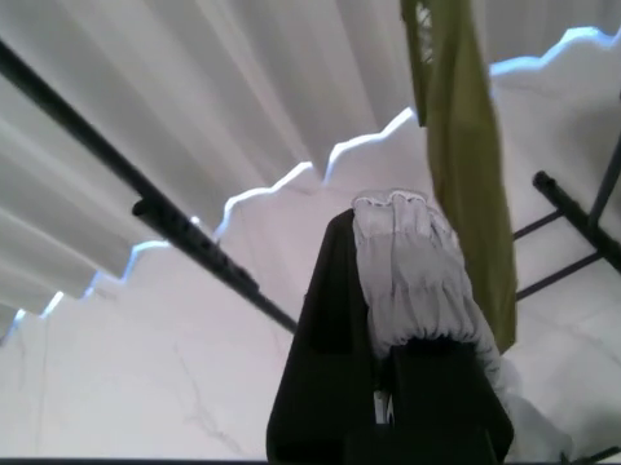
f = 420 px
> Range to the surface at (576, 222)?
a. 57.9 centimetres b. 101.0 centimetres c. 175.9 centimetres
b.
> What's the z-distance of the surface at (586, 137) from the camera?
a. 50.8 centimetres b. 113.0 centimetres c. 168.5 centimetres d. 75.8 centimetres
b.
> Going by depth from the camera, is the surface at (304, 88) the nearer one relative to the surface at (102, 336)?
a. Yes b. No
a.
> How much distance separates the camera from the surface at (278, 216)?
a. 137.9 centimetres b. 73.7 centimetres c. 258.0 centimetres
a.
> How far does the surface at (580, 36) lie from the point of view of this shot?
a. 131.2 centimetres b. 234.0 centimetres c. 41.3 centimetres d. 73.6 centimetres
a.
